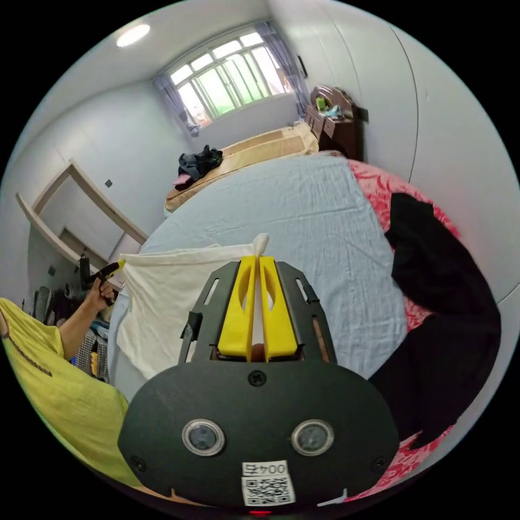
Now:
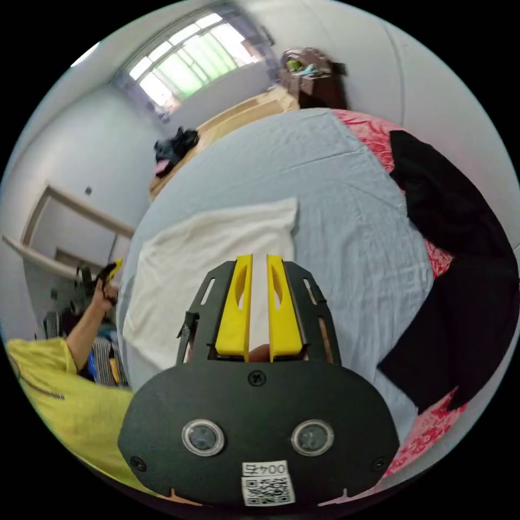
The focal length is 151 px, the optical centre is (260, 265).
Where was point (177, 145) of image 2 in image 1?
[201, 163]
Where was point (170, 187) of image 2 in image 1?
[189, 206]
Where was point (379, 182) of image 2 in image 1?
[374, 240]
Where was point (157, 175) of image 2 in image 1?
[177, 187]
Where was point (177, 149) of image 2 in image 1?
[200, 166]
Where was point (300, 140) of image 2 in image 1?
[312, 189]
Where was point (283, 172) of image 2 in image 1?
[291, 220]
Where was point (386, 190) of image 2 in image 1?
[378, 249]
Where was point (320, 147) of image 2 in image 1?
[328, 200]
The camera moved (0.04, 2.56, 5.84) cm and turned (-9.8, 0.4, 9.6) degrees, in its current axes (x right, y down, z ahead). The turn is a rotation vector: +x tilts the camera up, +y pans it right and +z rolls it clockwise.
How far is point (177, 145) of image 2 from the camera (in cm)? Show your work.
Same point in image 1: (201, 163)
Lens distortion: too large to triangulate
Estimated depth ~ 174.5 cm
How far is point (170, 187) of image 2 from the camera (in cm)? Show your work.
Same point in image 1: (189, 206)
Lens distortion: too large to triangulate
Estimated depth ~ 71.9 cm
